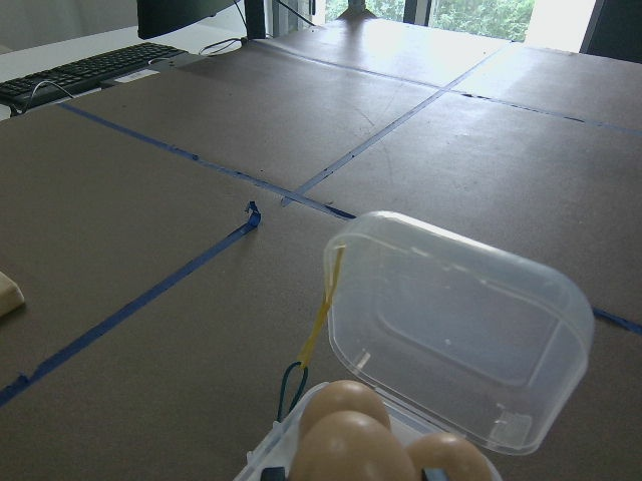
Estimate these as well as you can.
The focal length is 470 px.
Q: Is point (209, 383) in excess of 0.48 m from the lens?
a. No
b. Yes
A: a
